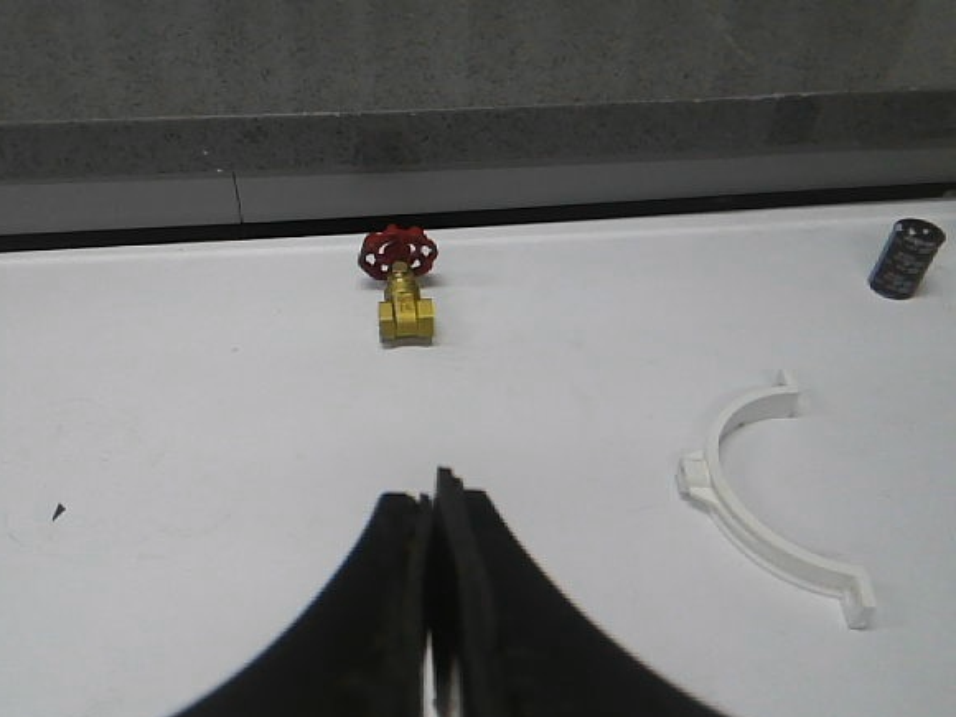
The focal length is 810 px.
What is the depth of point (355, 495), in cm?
42.1
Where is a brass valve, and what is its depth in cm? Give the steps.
Position in the image: (398, 254)
Edge pixels: (393, 342), (400, 229)
Apparent size = √((400 − 393)² + (342 − 229)²) = 113 px
Real size ≈ 7.4 cm
Distance from the camera = focal length × real size / apparent size = 810 × 7.4 / 113 = 53.0 cm
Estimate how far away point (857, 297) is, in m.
0.537
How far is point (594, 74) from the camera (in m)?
0.561
